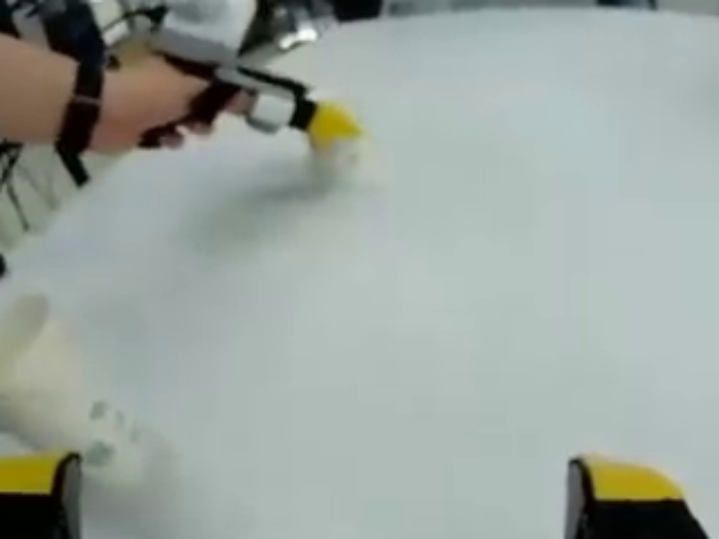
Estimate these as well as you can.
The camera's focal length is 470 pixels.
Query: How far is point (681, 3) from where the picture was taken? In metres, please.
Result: Approximately 1.844 metres.
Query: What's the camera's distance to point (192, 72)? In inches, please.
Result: It's 13.0 inches away.
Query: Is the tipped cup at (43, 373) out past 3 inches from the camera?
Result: yes
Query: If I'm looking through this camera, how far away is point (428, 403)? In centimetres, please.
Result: Estimated at 24.1 centimetres.
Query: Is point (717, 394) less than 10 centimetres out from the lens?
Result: no
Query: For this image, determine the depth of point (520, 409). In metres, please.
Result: It's roughly 0.223 metres from the lens.
